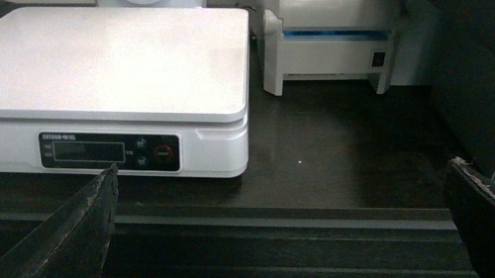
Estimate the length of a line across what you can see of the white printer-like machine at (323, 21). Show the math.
True size ≈ 16.9 cm
Edge pixels: (261, 21), (397, 21)
Size in the image = 397 - 261 = 136 px
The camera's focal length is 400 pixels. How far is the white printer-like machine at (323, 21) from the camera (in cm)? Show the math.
Depth = focal length × true size / size in the image = 400 × 16.9 / 136 = 49.7 cm
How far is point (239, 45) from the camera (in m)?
0.48
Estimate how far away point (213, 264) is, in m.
0.41
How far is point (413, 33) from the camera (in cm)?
51.3
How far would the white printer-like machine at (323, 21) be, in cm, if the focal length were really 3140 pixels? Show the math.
Depth = focal length × true size / size in the image = 3140 × 16.9 / 136 = 390.2 cm
